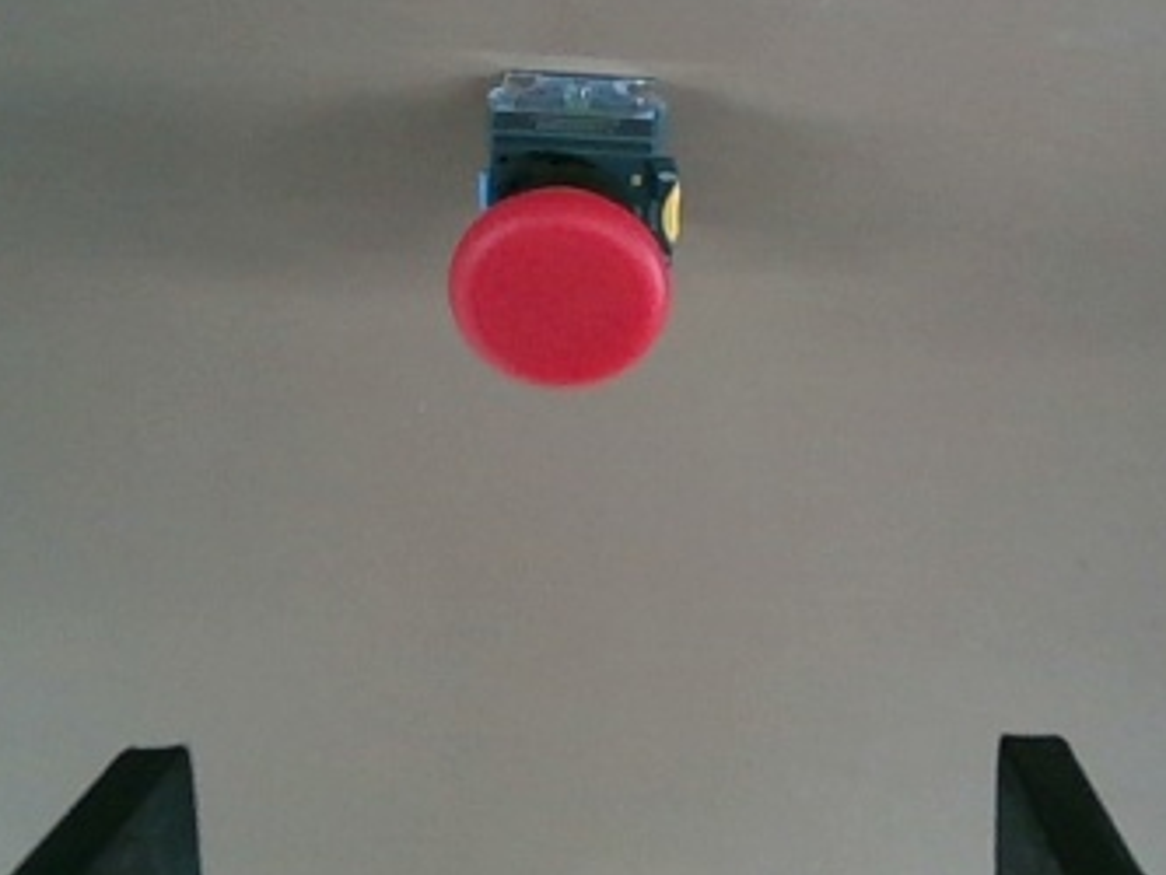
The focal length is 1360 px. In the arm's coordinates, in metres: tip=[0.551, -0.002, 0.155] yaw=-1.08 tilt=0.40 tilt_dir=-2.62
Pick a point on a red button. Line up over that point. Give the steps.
Red button: pixel (558, 281)
Where the gripper would land: (621, 349)
Offset right in the picture ≈ -0.011 m
Offset up in the picture ≈ 0.015 m
Picture right, in the arm's axes = (cos(yaw), sin(yaw)) = (cos(-1.08), sin(-1.08)) = (0.471, -0.882)
Picture up, in the arm's axes = (-sin(yaw), cos(yaw)) = (0.882, 0.471)
Move = offset right × picture right + offset up × picture up = -0.011 × (0.471, -0.882) + 0.015 × (0.882, 0.471) = (0.008, 0.017) m
New position = tip + move = (0.551, -0.002) + (0.008, 0.017) = (0.559, 0.015) m
Length of the move = √(0.008² + 0.017²) = 0.019 m
Lined up before the move (within 0.02 m)? 0.019 < 0.02, so yes
